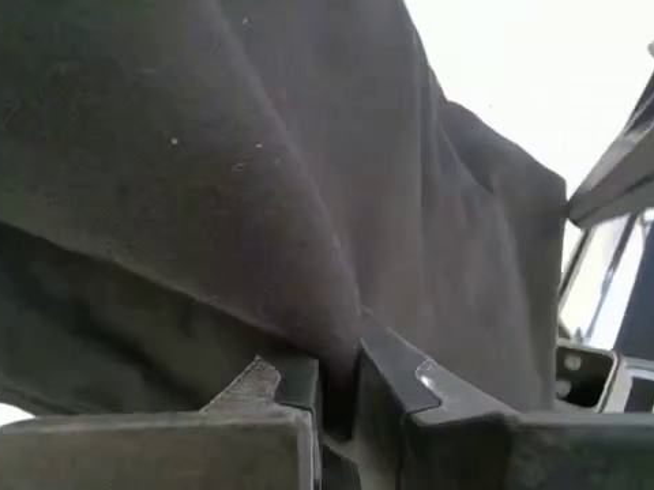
Quick one: depth of the spot at pixel <424, 389>? (in cm)

6.5

What's the range from the camera to the spot at pixel <606, 106>? (in cm)

39.9

Give me the depth of the spot at pixel <344, 376>. (in cm)

8.2

